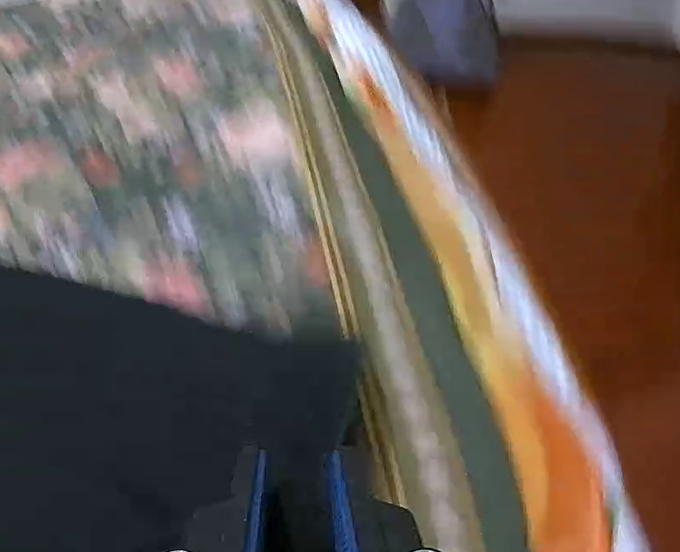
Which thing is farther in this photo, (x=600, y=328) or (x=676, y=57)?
(x=676, y=57)

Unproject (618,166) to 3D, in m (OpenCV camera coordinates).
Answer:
(0.732, -0.303, 1.216)

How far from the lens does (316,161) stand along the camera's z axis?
1.223 feet

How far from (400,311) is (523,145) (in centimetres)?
112.3

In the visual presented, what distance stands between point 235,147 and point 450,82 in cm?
118.4

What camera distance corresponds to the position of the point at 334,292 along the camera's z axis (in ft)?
0.996

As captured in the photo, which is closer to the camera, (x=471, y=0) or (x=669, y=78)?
(x=471, y=0)

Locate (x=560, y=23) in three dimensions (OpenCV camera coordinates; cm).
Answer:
(84.7, -97.7, 170.4)

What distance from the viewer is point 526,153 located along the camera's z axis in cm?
123.7

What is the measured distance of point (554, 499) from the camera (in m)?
0.224

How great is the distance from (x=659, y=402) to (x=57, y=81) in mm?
1048

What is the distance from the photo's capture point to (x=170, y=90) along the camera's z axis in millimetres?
465

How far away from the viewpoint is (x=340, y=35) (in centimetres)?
59.3

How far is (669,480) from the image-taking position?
69.0 centimetres

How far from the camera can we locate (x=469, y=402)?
252 mm

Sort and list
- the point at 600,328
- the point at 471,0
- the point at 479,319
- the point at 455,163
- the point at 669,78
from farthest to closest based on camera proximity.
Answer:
the point at 669,78
the point at 471,0
the point at 600,328
the point at 455,163
the point at 479,319

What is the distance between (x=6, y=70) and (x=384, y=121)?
547 millimetres

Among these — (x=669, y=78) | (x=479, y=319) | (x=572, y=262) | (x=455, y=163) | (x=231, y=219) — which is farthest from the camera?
(x=669, y=78)

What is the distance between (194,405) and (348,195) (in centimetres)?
18.3

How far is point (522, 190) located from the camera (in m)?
1.146

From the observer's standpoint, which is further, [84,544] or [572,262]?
[572,262]

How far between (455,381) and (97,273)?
0.236 m

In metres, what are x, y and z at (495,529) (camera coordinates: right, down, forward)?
(0.072, 0.111, 0.207)
